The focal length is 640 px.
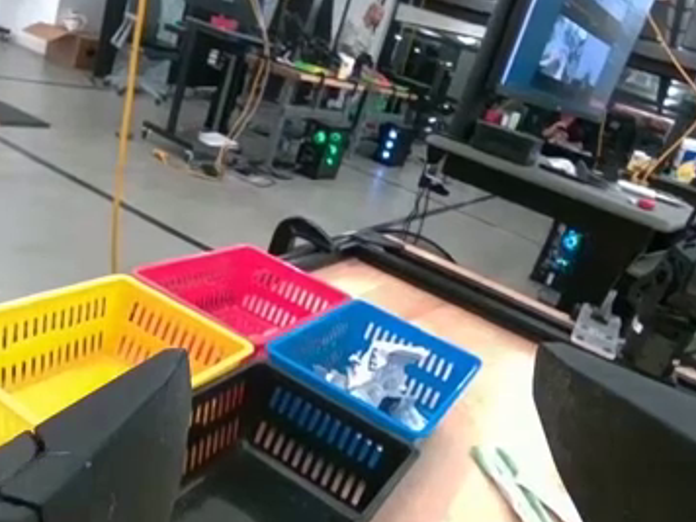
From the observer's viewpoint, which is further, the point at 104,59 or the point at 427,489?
the point at 104,59

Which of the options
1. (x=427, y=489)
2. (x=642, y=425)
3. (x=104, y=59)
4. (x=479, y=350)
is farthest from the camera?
(x=104, y=59)

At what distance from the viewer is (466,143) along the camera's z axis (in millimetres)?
1221

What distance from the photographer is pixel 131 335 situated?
418mm

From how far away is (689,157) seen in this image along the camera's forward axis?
3.34 m

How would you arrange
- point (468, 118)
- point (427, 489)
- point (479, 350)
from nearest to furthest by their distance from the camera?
point (427, 489)
point (479, 350)
point (468, 118)

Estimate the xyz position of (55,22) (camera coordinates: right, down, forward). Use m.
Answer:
(-2.614, -2.130, 5.432)

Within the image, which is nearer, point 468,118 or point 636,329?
point 636,329

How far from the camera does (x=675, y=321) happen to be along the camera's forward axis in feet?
2.34

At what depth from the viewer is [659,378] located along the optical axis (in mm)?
726

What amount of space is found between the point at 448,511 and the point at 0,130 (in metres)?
3.93

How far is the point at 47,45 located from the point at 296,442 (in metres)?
6.18

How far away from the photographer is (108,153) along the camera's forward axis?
3.81 meters

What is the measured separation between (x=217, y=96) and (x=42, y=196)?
1929mm

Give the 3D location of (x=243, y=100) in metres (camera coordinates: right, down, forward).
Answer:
(-0.780, -1.181, 4.620)

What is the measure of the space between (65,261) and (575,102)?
1.85 m

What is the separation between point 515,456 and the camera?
1.607 feet

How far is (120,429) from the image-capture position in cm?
7.4

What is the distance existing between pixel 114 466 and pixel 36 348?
0.33 meters

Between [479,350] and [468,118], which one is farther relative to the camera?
[468,118]

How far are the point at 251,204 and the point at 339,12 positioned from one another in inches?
73.80

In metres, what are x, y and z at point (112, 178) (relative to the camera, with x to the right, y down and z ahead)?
(-1.305, -0.453, 3.403)

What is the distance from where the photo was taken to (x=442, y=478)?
0.43 meters
